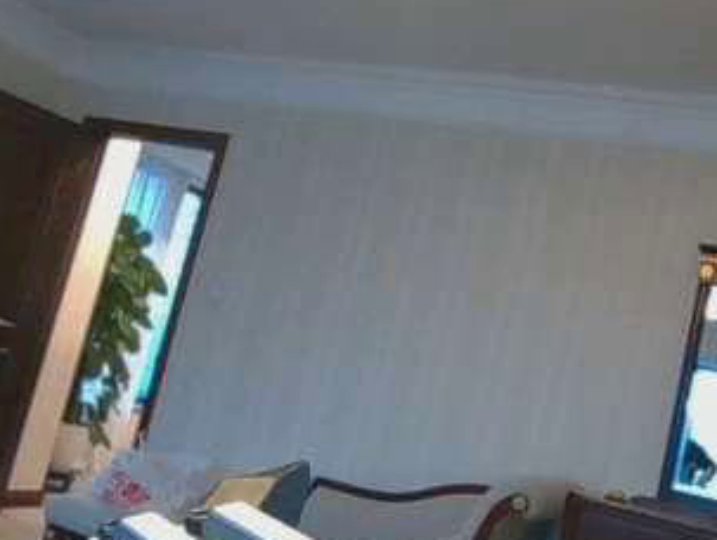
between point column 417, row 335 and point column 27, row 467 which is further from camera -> point column 27, row 467
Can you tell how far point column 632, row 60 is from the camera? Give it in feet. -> 11.3
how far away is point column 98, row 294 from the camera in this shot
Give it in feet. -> 17.7
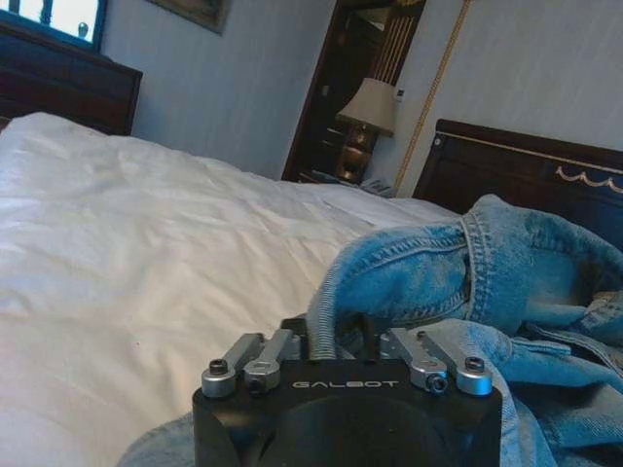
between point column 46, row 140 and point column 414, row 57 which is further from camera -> point column 414, row 57
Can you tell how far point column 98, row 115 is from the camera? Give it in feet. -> 8.2
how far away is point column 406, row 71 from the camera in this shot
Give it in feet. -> 9.1
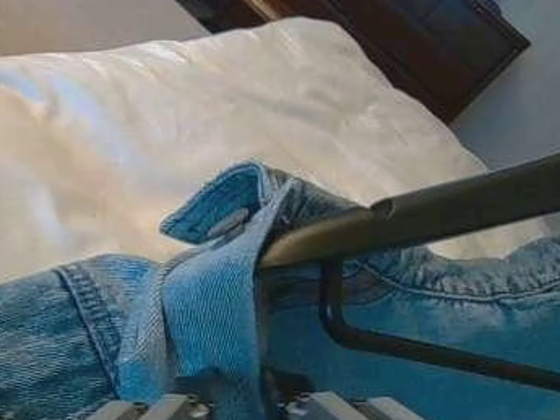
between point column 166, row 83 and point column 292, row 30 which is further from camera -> point column 292, row 30
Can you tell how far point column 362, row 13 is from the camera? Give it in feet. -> 9.5
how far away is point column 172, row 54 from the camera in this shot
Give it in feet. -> 2.2
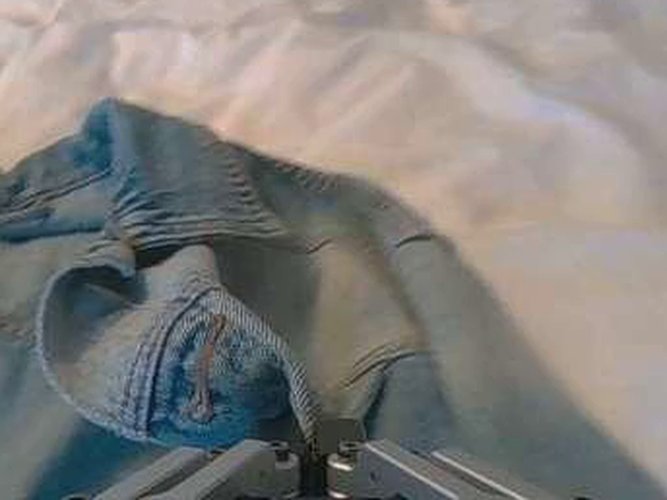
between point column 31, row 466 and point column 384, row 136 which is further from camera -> point column 384, row 136
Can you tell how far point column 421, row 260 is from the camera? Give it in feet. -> 1.1
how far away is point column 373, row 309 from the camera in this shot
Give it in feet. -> 1.0
